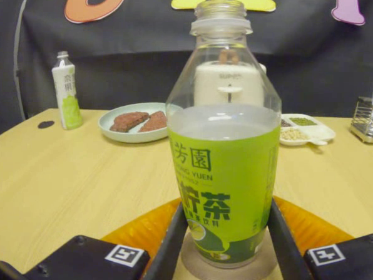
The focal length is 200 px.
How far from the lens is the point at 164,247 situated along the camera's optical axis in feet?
0.31

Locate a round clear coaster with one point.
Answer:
(230, 270)

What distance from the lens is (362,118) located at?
0.33 m

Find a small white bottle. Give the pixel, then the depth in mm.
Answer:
(65, 91), 409 mm

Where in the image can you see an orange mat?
(142, 230)

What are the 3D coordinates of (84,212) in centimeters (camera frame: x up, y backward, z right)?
(-11.1, -22.4, -14.0)

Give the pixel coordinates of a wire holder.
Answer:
(372,118)

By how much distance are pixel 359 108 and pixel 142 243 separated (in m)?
0.51

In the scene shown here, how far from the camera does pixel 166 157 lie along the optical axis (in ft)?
1.18

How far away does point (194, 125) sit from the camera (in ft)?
0.30

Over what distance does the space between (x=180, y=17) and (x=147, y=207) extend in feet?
1.86

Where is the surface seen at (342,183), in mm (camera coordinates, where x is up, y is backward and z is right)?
(-87, -239, 237)

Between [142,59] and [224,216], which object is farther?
[142,59]

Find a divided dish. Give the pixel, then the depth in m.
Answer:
[305, 129], 0.391 m

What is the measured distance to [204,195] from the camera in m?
0.10

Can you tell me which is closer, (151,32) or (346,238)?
(346,238)

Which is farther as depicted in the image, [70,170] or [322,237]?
[70,170]

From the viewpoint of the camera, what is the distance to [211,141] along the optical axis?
0.290ft

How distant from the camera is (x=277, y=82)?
55.3 cm

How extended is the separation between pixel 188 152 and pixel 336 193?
10.17 inches

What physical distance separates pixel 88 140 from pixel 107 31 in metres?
0.41

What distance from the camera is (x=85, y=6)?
489 mm
